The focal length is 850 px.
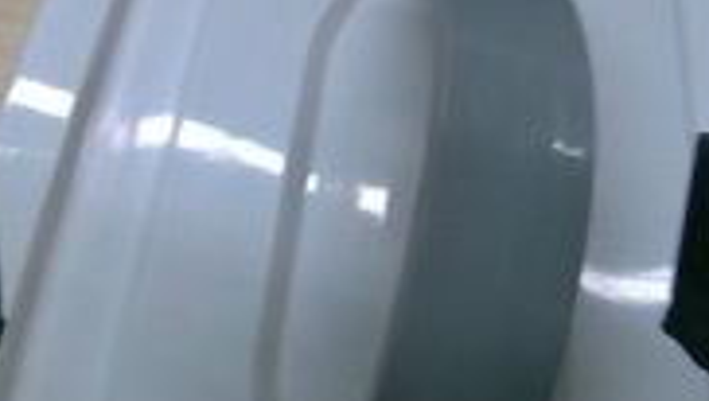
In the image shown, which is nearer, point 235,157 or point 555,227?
point 555,227

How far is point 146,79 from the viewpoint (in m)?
0.175

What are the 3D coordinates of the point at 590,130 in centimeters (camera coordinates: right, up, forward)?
(3.4, 1.1, 12.7)

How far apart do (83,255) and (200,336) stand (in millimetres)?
29

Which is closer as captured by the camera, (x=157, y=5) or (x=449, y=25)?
(x=449, y=25)

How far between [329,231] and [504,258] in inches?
2.19

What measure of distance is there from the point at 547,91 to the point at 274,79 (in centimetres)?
6.6

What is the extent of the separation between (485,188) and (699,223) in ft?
0.105

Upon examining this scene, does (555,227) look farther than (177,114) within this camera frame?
No

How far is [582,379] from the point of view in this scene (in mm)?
161

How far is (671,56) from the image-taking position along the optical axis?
19.0 centimetres

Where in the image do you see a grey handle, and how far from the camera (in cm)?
(481, 235), 12.0 cm

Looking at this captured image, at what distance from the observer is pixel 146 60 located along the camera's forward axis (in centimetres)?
17.7

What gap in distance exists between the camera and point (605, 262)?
0.170 m

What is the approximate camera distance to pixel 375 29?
0.601 ft

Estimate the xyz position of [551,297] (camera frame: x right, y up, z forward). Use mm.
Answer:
(26, -13, 121)

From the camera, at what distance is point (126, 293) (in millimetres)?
161

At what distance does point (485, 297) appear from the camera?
0.392ft
